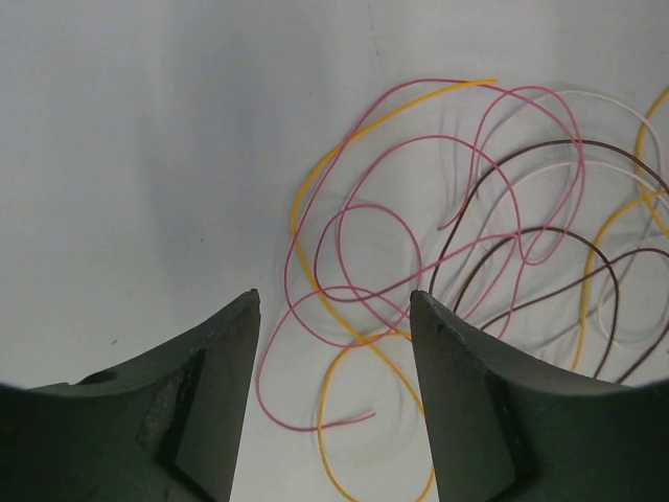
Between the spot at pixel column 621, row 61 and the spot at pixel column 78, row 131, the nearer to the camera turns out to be the spot at pixel column 78, row 131.
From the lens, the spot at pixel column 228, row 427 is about 11.0 cm away.
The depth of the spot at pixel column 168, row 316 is 19.5 cm.
